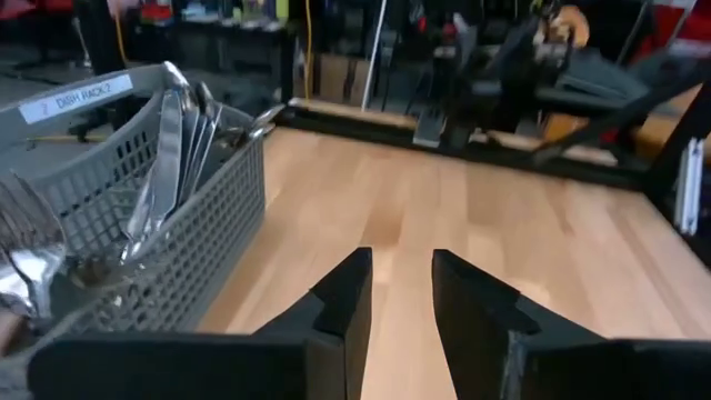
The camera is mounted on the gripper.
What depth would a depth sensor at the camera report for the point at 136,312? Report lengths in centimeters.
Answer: Close to 25.4 cm.
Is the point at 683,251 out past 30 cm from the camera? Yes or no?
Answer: yes
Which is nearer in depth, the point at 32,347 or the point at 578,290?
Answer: The point at 32,347 is in front.
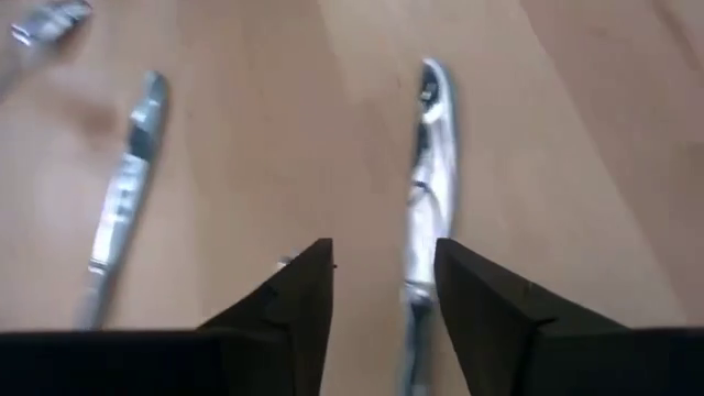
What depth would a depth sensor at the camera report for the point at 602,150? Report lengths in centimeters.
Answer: Close to 14.8 cm.
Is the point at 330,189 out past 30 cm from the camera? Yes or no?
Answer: no
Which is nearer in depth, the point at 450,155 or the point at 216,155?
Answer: The point at 450,155 is in front.
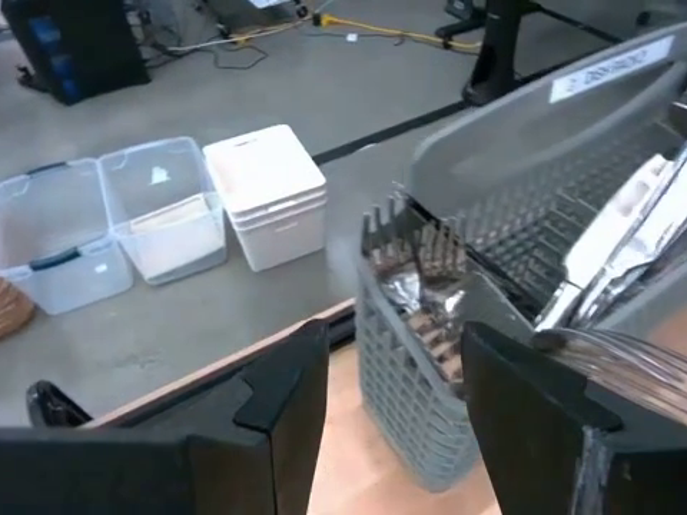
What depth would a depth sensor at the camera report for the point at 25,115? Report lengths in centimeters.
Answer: Close to 219.9 cm.
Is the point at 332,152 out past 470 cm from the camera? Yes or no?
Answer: no
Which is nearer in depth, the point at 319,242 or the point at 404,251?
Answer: The point at 404,251 is in front.
